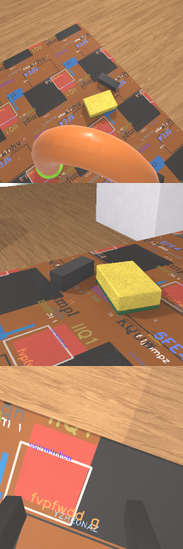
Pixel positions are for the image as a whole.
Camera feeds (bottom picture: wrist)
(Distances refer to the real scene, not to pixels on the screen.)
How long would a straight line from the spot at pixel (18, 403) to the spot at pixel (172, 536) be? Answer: Roughly 88.2 cm
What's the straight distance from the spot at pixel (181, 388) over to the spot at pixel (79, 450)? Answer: Roughly 80.7 cm
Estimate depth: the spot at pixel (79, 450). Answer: Roughly 16.2 cm
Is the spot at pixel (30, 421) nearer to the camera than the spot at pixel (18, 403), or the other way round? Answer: The spot at pixel (30, 421)
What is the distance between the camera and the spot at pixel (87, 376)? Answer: Roughly 79.5 cm
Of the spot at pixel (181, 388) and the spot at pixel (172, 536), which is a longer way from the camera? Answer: The spot at pixel (181, 388)
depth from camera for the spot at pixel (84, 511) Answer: Roughly 17.0 cm
